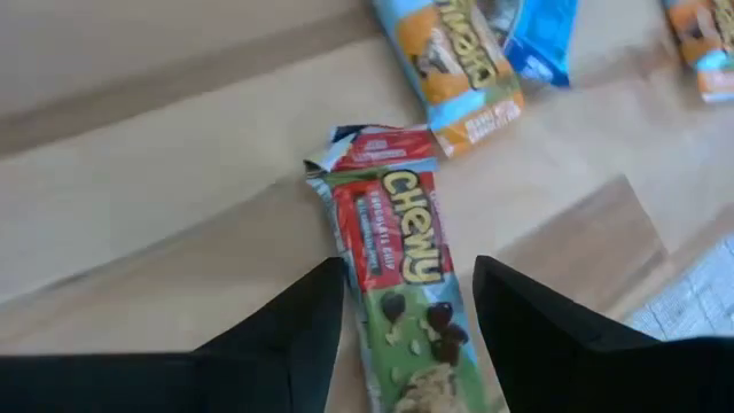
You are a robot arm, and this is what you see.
The red-and-green granola bar @ (396,275) lies roughly 0.01 m from the fingertips.
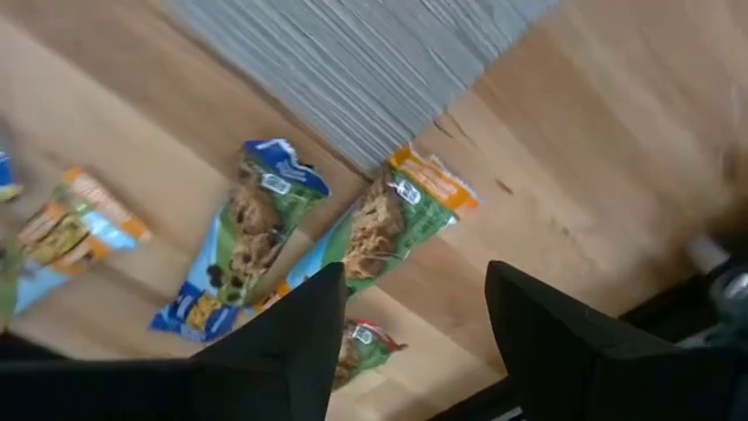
The green-orange bar @ (392,228) lies roughly 0.06 m from the fingertips.
